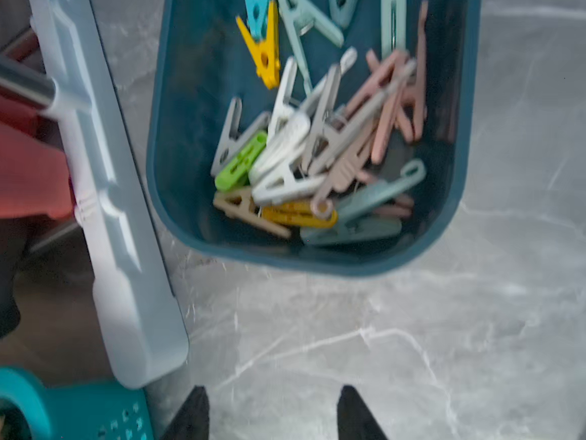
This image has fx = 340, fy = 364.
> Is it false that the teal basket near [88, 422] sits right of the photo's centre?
yes
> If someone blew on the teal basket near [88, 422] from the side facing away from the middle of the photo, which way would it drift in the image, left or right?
right
